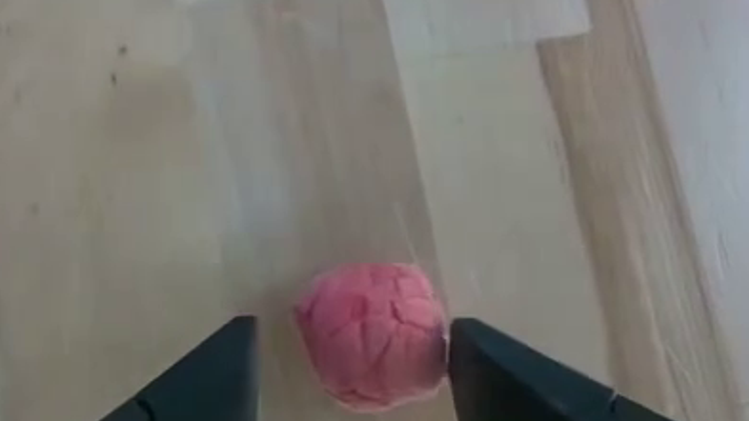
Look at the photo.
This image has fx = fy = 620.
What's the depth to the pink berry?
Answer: It's roughly 4.4 in from the lens.
